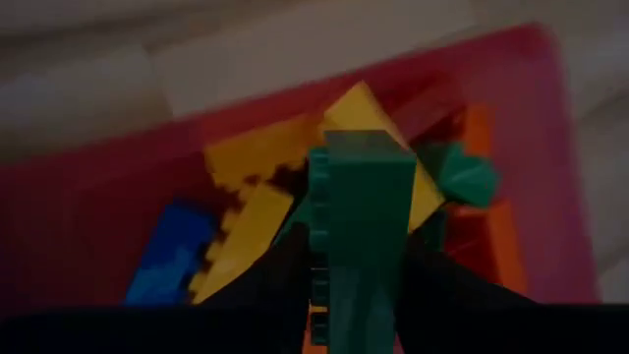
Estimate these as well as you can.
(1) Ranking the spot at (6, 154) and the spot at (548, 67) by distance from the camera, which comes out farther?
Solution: the spot at (548, 67)
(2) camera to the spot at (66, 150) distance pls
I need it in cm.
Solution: 15.7 centimetres
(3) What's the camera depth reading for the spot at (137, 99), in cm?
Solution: 16.5 centimetres
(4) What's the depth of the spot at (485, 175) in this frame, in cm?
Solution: 15.5 centimetres
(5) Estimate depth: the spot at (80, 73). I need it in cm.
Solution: 15.6 centimetres
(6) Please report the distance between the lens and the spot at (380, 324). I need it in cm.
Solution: 8.3 centimetres
